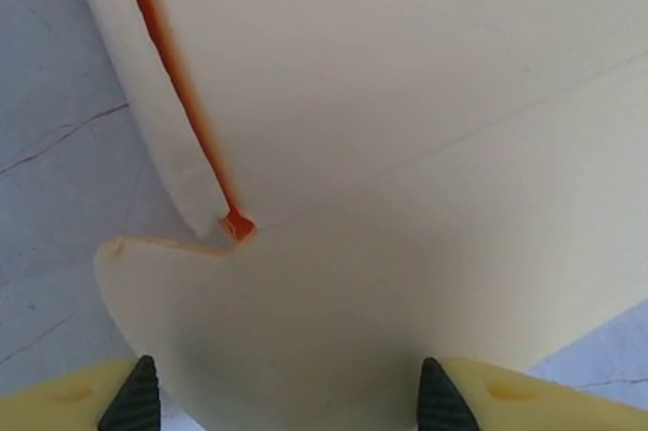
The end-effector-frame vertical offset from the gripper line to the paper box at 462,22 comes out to 3.8 cm up.
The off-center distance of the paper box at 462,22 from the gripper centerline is 3.3 cm right.
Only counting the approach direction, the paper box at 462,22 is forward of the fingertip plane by 5.3 cm.
